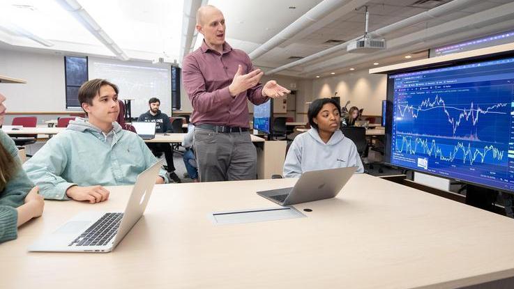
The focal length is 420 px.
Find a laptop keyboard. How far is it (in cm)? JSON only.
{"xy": [100, 231], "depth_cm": 107.2}
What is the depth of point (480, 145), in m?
1.279
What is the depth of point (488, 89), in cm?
124.5
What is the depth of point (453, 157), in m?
1.370
